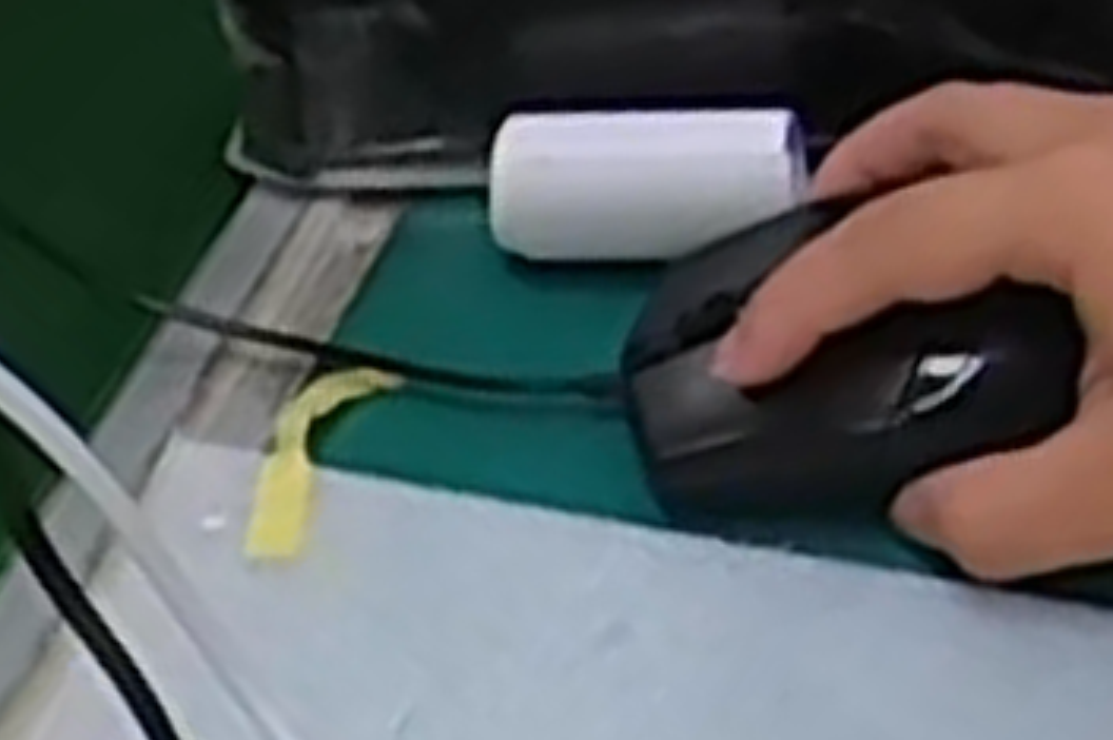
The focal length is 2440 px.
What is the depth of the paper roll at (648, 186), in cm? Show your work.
Opposite edges: (486, 191), (808, 184)
True size ≈ 6.5 cm
Size in the image = √((808 - 486)² + (191 - 184)²) = 322 px
Distance from the camera = focal length × true size / size in the image = 2440 × 6.5 / 322 = 49.3 cm
